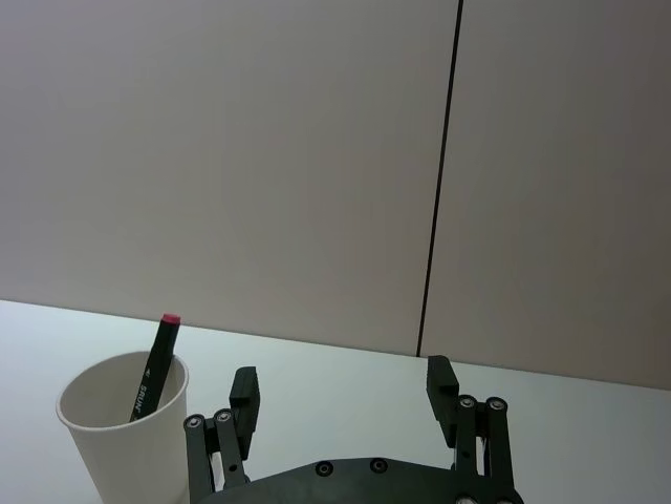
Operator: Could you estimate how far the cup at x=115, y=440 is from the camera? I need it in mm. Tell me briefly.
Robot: The scene depth at the cup at x=115, y=440 is 298 mm.
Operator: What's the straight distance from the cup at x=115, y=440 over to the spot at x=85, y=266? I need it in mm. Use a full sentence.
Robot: The estimated distance from the spot at x=85, y=266 to the cup at x=115, y=440 is 446 mm.
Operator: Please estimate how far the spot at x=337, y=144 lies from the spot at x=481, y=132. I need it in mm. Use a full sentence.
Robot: The Euclidean distance from the spot at x=337, y=144 to the spot at x=481, y=132 measures 177 mm.
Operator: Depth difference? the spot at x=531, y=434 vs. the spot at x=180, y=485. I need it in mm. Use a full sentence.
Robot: The spot at x=531, y=434 sits deeper in the scene than the spot at x=180, y=485, by 147 mm.
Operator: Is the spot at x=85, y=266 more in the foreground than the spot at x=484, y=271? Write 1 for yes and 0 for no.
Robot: 0
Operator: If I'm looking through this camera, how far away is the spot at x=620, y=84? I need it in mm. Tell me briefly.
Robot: The depth of the spot at x=620, y=84 is 452 mm.
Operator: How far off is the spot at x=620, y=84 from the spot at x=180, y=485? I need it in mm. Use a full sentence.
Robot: distance from the spot at x=180, y=485 to the spot at x=620, y=84 is roughly 600 mm
